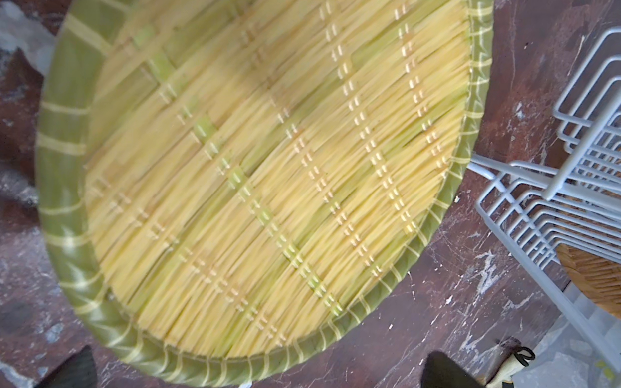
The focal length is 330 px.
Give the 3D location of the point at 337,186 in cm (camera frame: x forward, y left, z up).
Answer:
(15.3, -1.0, 0.4)

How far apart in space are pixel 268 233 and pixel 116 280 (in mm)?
60

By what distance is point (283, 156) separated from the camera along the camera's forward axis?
5.05 inches

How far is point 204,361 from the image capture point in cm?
12.3

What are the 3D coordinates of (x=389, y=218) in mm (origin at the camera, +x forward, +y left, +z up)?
(179, -38, -11)

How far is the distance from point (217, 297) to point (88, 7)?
97mm

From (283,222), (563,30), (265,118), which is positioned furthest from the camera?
(563,30)

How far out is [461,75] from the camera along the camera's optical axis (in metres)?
0.159

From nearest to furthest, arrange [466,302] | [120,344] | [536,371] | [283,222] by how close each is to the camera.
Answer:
1. [120,344]
2. [283,222]
3. [466,302]
4. [536,371]

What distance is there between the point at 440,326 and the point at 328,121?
1.006ft

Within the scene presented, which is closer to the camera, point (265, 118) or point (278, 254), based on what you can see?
point (265, 118)

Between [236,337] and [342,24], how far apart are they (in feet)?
0.391

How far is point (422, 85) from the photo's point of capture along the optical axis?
0.153 metres

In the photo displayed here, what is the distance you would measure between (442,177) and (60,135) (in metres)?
0.168

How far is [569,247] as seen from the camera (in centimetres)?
38.3

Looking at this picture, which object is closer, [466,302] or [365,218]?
[365,218]

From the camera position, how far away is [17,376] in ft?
0.388

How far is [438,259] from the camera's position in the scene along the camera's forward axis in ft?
0.976

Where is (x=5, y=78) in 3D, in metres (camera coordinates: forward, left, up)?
(0.079, 0.084, 0.030)

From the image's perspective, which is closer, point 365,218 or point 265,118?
point 265,118

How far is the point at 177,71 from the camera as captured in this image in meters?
0.089

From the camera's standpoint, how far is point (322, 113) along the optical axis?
0.132 m

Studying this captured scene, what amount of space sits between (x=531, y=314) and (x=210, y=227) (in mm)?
627
